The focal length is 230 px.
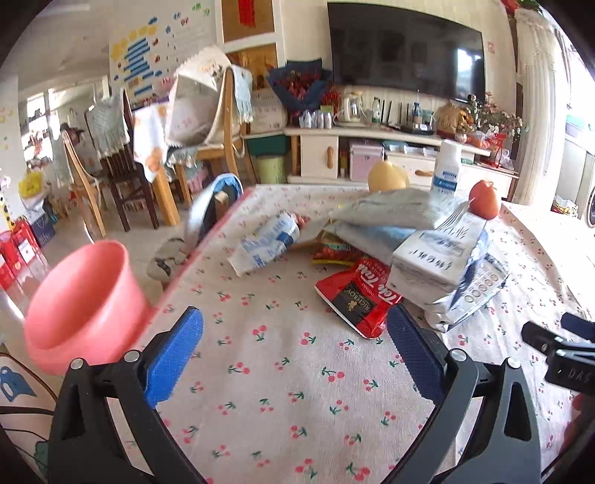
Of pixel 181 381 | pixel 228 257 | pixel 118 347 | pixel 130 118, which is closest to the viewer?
pixel 181 381

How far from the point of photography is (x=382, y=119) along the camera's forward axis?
1413 millimetres

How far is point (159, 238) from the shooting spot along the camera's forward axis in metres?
1.26

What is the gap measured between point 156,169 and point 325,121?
1.06 metres

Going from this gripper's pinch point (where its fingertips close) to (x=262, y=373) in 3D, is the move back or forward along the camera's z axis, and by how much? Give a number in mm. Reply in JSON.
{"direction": "forward", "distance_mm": 36}

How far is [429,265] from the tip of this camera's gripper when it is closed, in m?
0.09

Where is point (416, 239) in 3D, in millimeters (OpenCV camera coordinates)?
(91, -3, 153)

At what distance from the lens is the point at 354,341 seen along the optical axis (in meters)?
0.19

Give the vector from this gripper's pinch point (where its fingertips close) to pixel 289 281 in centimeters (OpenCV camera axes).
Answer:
(-0.5, 0.8, 12.5)

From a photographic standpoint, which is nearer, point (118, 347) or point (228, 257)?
point (118, 347)

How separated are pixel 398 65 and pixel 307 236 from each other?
1639mm

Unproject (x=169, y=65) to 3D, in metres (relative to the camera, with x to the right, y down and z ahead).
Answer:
(-1.135, -1.621, 1.375)

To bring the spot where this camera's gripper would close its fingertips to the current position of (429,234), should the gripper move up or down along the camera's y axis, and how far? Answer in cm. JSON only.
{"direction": "up", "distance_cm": 4.1}

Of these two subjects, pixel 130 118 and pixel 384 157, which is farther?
pixel 384 157

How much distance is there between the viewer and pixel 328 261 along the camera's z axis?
262mm

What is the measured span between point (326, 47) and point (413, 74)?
644 millimetres

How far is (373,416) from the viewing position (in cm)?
12.7

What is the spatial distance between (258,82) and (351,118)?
77.7cm

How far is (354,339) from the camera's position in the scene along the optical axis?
18.8 centimetres

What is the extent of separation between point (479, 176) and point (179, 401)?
1.84m

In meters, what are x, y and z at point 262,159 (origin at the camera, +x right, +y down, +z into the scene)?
(-0.219, -0.589, 1.520)

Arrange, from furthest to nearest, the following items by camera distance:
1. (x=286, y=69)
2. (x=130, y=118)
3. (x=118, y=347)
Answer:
(x=286, y=69) → (x=130, y=118) → (x=118, y=347)

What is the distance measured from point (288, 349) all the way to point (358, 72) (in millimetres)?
1690

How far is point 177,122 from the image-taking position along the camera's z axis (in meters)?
1.12

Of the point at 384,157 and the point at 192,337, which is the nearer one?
the point at 192,337

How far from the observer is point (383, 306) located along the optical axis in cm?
19.7

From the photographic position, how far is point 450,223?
0.16 metres
